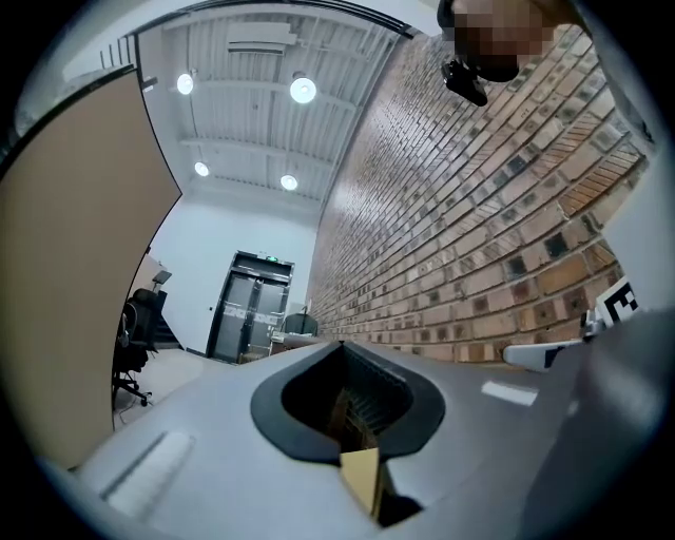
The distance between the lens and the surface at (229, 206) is 469.5 cm.
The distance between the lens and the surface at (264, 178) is 493.7 cm.
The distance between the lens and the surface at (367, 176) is 145.1 cm.
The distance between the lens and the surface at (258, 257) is 446.9 cm.
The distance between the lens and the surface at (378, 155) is 127.3 cm.
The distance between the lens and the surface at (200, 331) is 320.1 cm.
